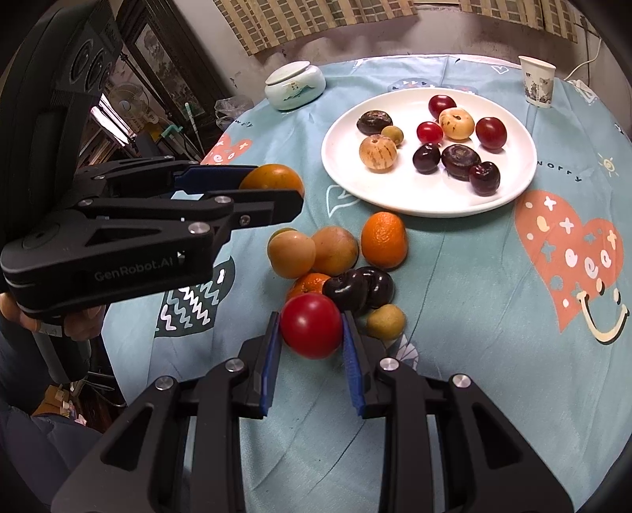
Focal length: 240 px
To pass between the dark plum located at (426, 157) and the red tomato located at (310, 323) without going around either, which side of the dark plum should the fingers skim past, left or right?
Left
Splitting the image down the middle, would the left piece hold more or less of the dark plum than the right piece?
Less
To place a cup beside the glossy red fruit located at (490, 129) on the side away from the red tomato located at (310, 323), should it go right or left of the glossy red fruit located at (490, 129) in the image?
Right
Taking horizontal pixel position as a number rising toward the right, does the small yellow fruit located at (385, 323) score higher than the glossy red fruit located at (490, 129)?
No
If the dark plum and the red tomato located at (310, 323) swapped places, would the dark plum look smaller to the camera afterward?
No
